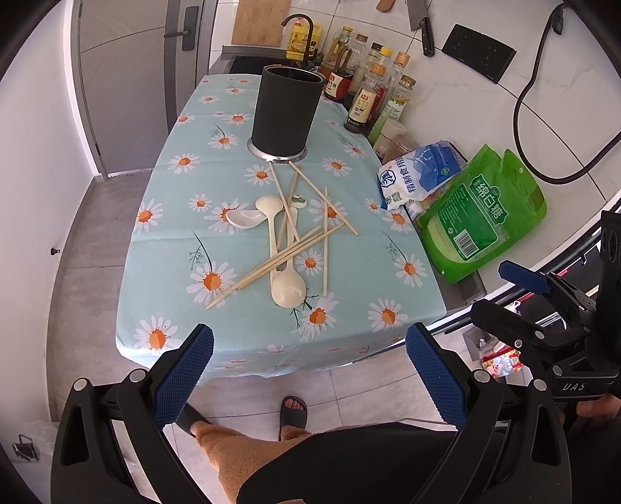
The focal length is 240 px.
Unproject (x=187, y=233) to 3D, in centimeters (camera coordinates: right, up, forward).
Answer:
(-17.1, 3.5, 29.7)

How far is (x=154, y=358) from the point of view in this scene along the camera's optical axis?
21.7 cm

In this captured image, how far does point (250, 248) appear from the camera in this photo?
31.2 centimetres

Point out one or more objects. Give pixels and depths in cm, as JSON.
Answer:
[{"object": "table", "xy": [175, 202], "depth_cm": 31.7}, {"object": "white ceramic spoon", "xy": [243, 217], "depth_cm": 31.3}, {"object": "black cylindrical utensil holder", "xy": [285, 113], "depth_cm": 33.6}, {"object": "green sugar bag", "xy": [485, 213], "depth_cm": 29.6}, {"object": "blue-white salt bag", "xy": [419, 175], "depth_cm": 40.2}]

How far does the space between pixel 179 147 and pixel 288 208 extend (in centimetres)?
26.9

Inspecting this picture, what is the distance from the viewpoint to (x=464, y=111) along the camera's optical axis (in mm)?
323

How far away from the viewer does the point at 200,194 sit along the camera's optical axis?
0.336 metres

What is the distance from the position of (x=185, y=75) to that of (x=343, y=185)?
1275 mm

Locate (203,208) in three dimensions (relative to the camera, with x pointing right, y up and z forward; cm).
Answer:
(-16.1, 7.6, 32.4)

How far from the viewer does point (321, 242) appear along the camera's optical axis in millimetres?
346

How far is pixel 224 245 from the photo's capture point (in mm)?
304

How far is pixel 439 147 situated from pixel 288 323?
0.412m

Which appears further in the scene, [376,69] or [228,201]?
[376,69]

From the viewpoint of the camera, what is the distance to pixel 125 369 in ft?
2.632

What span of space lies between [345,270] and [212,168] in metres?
0.282

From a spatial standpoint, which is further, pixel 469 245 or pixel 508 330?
pixel 469 245

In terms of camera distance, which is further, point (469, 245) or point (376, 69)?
point (376, 69)

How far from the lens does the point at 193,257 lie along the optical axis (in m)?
0.283
